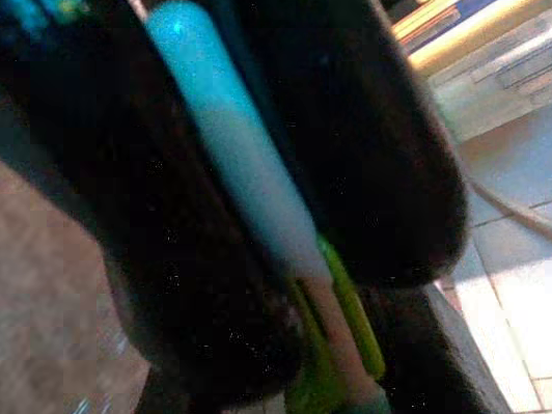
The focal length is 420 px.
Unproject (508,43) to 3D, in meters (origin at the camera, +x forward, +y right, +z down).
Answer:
(0.296, 0.160, -0.113)

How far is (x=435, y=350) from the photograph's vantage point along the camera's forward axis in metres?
0.061

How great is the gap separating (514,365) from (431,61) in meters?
0.310

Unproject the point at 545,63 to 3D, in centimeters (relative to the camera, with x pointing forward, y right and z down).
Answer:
(28.3, 17.7, -9.4)

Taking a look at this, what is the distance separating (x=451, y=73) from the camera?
1.040 feet

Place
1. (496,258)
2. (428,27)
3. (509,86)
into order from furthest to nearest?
(496,258), (428,27), (509,86)

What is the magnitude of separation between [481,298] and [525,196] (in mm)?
114

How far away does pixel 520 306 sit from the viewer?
43.1cm

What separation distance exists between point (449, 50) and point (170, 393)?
0.335 metres

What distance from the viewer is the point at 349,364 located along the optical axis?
61 mm

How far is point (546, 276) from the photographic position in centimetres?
42.2

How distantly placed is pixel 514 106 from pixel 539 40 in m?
0.043

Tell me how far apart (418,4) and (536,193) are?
9.03 inches

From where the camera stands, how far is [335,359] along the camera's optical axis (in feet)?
0.199

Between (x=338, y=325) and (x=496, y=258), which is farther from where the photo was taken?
(x=496, y=258)

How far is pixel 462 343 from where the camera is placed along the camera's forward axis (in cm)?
6.4

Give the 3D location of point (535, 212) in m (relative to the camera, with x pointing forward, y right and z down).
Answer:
(0.432, 0.261, 0.005)

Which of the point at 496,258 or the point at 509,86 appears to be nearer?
the point at 509,86

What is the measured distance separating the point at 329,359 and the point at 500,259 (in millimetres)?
448

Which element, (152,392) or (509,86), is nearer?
(152,392)

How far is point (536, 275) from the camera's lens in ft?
1.399

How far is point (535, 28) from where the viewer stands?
28.9 centimetres

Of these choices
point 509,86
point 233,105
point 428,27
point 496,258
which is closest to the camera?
point 233,105
